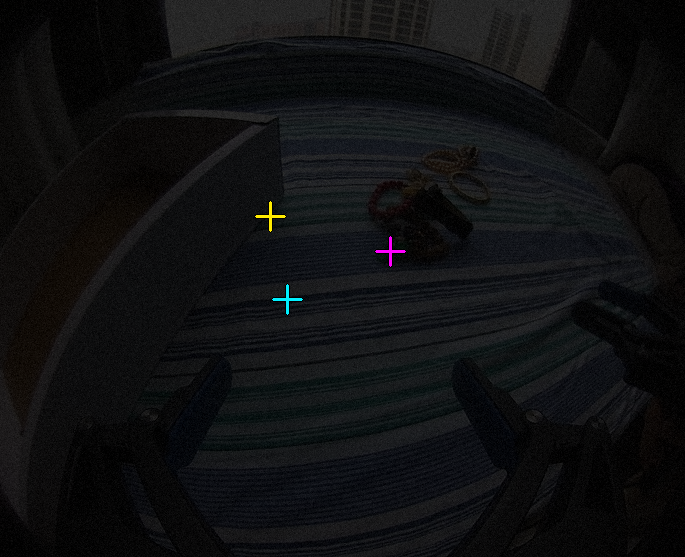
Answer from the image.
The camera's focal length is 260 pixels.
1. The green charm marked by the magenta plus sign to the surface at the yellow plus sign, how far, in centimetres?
13.3 cm
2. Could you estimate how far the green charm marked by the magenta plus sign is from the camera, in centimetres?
25.3 cm
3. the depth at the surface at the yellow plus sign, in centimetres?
27.6 cm
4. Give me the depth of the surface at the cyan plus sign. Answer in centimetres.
22.6 cm
